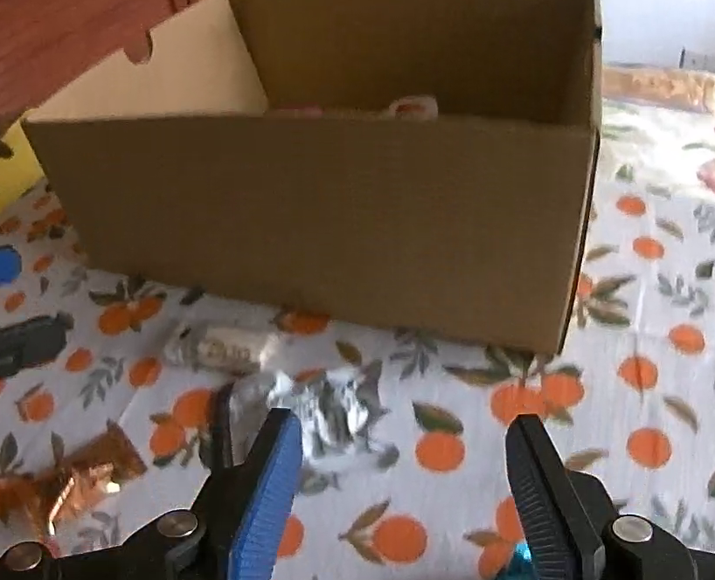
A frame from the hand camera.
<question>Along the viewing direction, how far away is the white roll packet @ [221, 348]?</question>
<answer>26.2 centimeters.</answer>
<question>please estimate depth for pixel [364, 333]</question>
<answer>27.3 centimeters.</answer>
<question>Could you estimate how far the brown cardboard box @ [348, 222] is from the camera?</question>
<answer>22.3 centimeters.</answer>
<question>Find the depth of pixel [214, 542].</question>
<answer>7.6 centimeters.</answer>
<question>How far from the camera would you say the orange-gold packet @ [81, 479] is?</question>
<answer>21.3 centimeters.</answer>
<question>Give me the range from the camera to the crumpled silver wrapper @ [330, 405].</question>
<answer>22.2 centimeters.</answer>
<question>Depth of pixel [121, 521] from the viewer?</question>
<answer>21.3 centimeters.</answer>
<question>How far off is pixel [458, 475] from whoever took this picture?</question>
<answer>21.0 centimeters.</answer>
